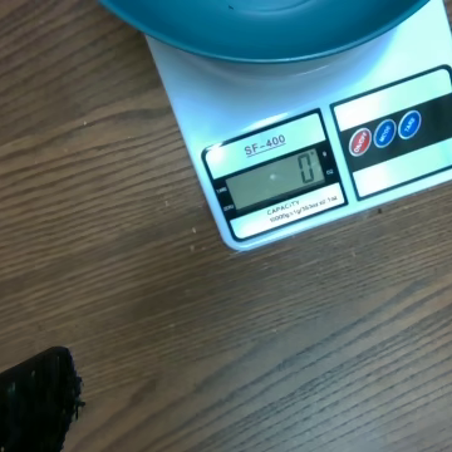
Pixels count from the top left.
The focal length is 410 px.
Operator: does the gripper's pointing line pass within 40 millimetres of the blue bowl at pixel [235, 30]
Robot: No
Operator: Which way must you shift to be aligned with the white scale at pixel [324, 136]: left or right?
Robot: Pretty sure it's right.
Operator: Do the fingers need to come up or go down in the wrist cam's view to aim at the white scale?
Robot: Looks like up.
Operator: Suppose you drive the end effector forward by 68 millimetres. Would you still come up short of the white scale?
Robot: Yes
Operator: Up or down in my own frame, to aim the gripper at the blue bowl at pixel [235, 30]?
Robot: The gripper should go up.
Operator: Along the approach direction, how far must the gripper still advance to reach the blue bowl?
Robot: Estimated 144 millimetres.
